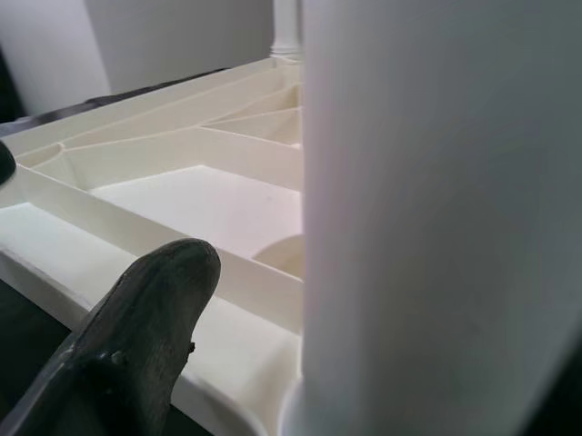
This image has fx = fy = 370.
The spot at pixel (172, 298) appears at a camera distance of 2.7 in.
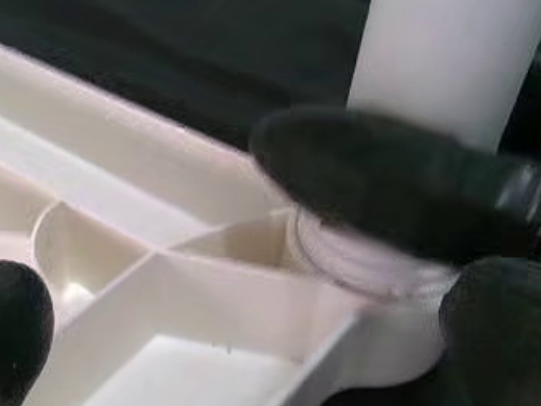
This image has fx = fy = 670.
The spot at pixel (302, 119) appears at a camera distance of 5.8 in.
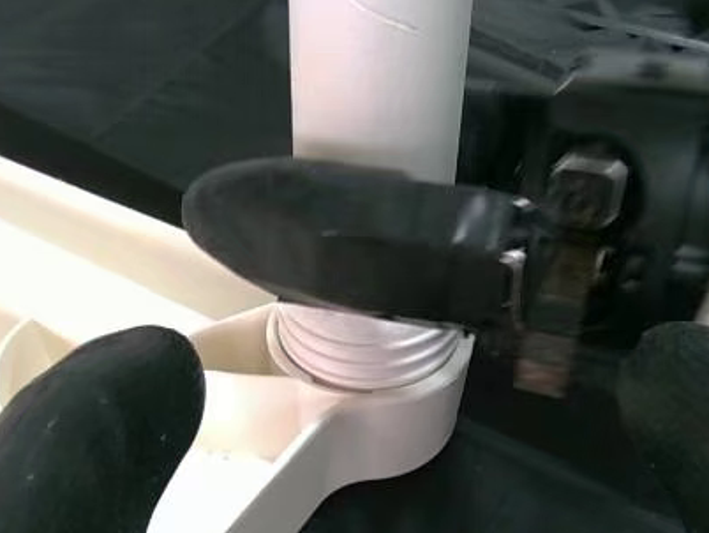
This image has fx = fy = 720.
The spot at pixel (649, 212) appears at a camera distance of 4.7 in.
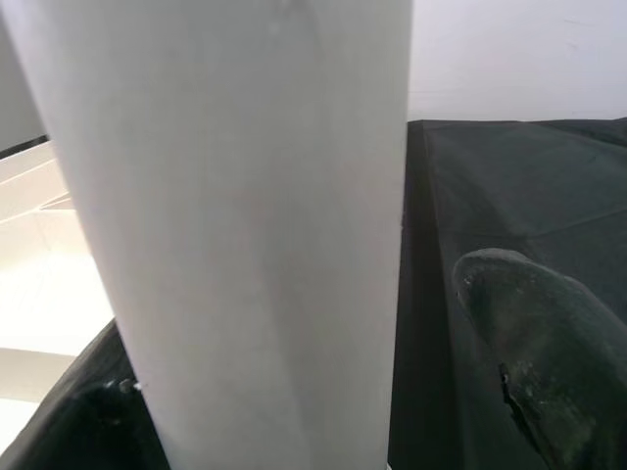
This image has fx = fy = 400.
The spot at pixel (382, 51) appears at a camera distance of 2.0 in.
